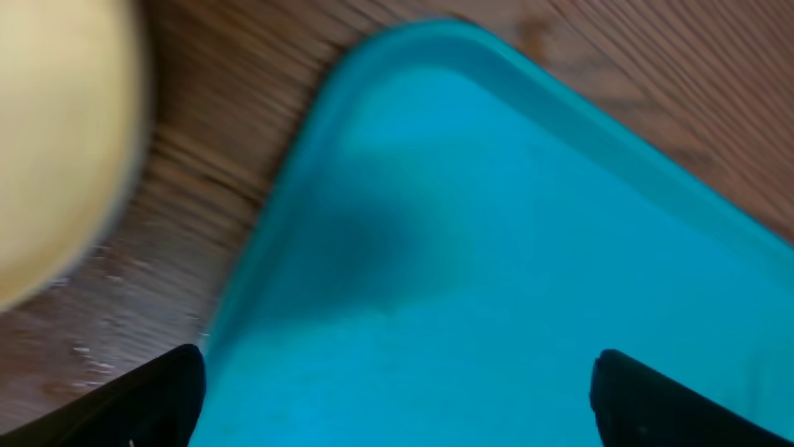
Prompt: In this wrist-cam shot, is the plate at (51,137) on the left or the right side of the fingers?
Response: Easy: left.

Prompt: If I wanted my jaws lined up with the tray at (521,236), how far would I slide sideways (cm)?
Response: 6.0 cm right.

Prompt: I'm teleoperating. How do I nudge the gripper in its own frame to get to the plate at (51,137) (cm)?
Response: It's 11.9 cm left, 3.9 cm up and 6.6 cm forward.

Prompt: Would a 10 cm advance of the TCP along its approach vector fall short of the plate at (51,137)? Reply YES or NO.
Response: NO

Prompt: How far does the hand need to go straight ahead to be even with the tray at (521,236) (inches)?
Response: Looks like 4.0 in.

